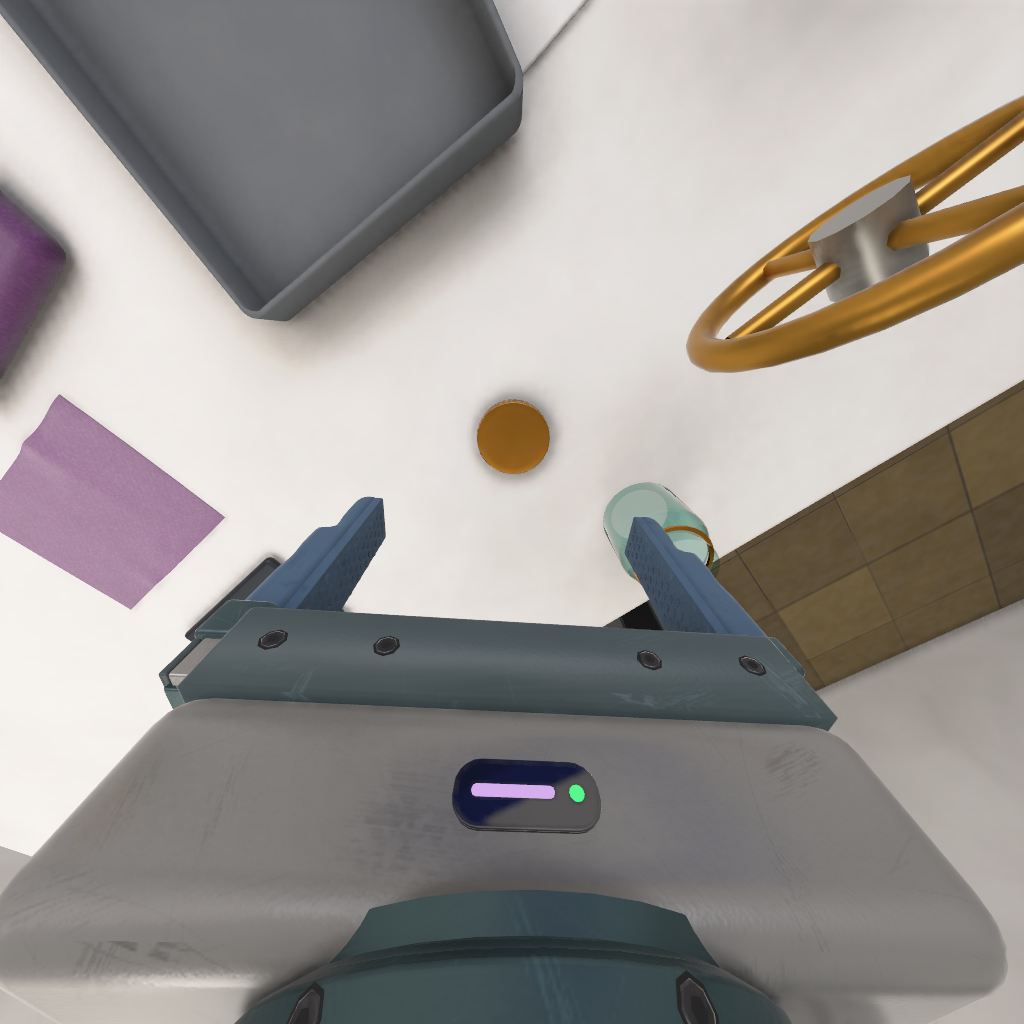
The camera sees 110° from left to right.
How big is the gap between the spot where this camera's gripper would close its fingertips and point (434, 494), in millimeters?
168

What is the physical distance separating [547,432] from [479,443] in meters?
0.054

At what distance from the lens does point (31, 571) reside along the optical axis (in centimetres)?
34.7

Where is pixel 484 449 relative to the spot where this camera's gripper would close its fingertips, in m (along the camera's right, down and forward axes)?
(-0.020, -0.056, 0.122)

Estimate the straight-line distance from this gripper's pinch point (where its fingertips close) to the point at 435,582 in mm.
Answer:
216

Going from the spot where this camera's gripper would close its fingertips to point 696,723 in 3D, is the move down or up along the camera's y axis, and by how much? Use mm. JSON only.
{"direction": "down", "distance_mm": 28}

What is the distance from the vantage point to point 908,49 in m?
0.201

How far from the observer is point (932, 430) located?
0.969 ft

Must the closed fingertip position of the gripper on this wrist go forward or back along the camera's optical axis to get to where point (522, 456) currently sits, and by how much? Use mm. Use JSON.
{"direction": "forward", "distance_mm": 124}

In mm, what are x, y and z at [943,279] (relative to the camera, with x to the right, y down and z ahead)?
(101, -54, 84)

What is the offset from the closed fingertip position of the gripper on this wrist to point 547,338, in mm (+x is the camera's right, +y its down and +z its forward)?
(28, -134, 99)

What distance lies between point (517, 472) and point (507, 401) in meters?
0.056

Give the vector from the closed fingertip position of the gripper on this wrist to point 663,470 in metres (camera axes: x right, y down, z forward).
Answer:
(0.131, -0.042, 0.144)

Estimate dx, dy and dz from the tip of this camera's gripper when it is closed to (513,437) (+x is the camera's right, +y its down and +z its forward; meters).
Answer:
(0.003, -0.065, 0.118)

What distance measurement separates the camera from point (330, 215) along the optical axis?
0.224 meters

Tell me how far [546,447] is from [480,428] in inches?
2.12

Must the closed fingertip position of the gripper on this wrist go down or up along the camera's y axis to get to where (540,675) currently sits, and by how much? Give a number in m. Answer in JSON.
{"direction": "down", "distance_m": 0.023}

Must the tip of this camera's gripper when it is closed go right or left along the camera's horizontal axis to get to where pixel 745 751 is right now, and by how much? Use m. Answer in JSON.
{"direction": "right", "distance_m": 0.037}

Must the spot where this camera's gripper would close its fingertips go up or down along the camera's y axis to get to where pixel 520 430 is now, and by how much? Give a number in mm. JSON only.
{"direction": "up", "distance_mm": 70}

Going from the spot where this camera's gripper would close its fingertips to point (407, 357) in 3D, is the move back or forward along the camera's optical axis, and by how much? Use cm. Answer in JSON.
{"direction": "forward", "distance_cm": 10.4}
